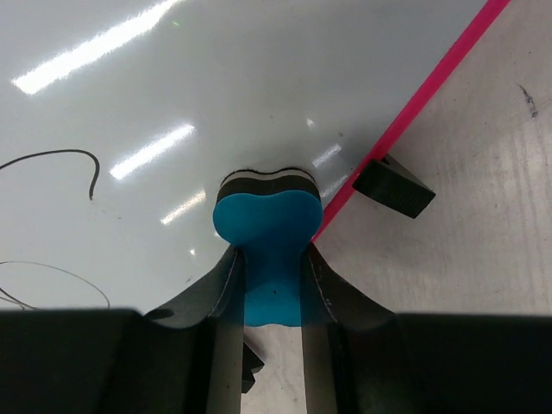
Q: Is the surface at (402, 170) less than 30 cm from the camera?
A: yes
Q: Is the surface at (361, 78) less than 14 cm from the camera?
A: yes
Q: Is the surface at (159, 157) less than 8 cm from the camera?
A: no
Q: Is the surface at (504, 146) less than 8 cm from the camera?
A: no
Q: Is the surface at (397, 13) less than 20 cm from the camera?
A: yes
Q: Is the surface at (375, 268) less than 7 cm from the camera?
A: no
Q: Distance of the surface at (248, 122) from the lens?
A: 11.8 cm
